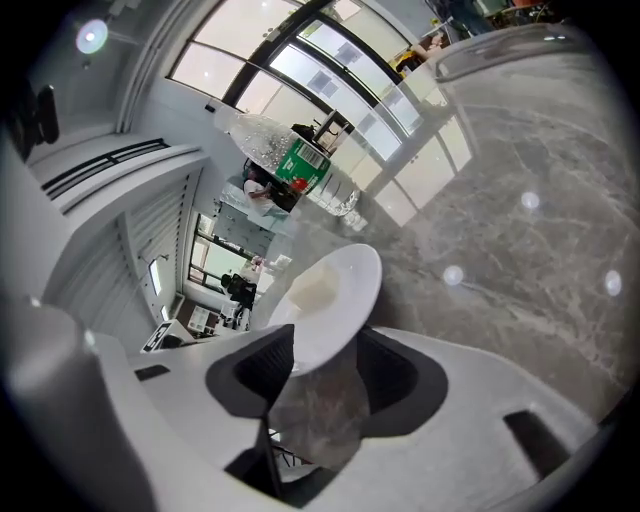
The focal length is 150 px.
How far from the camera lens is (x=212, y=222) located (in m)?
3.583

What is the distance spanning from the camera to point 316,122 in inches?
98.50

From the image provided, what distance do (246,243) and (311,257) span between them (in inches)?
148.24

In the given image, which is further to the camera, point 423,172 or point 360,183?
point 360,183

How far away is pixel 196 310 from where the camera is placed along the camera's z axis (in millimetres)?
4740

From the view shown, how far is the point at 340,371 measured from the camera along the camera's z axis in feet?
0.398

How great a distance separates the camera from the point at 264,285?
18.57 inches

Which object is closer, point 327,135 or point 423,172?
point 423,172

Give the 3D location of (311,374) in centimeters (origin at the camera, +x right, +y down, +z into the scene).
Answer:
(-1.2, 14.1, 14.6)

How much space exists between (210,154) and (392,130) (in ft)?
12.445

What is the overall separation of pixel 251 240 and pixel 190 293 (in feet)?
13.556

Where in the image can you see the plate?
(344, 284)

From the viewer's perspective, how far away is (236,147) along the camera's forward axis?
245.2cm

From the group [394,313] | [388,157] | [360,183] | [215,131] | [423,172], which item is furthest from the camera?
[215,131]

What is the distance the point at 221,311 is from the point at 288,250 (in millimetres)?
6419

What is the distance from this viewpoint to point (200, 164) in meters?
2.328

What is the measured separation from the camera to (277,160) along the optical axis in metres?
0.171

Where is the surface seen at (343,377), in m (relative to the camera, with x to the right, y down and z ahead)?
(0.020, 0.115, 0.115)
